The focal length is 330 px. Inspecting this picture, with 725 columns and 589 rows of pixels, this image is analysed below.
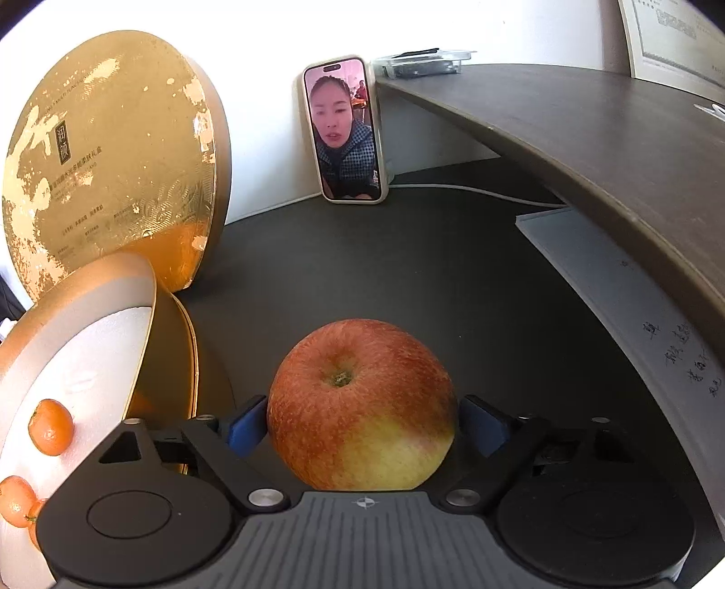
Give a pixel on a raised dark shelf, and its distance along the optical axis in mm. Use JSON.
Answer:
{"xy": [589, 136], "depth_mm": 81}

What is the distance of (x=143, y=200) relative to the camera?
26.3 centimetres

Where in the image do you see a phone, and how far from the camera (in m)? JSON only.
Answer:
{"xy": [347, 132], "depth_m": 0.320}

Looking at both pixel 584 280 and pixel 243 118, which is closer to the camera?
pixel 584 280

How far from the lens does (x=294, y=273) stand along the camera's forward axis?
0.288m

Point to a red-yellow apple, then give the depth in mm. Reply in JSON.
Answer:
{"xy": [360, 408], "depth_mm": 98}

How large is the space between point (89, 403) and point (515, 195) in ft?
1.490

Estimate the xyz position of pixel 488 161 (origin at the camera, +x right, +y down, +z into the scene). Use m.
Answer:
(0.159, -0.204, 0.392)

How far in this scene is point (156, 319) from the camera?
140 millimetres

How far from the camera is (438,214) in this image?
0.311 m

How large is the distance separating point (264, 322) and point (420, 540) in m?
0.226

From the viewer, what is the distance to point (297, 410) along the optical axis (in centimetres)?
10.3

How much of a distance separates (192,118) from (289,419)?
0.934 ft

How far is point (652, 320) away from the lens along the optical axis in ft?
0.560

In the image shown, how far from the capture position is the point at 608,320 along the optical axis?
0.597 ft

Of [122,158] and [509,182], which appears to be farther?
[509,182]

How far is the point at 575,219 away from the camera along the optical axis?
10.27 inches

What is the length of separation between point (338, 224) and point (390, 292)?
0.415ft

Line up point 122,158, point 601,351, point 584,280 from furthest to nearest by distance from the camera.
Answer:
point 122,158 > point 584,280 > point 601,351

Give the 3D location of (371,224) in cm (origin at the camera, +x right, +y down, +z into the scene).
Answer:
(0.2, -8.9, 32.1)
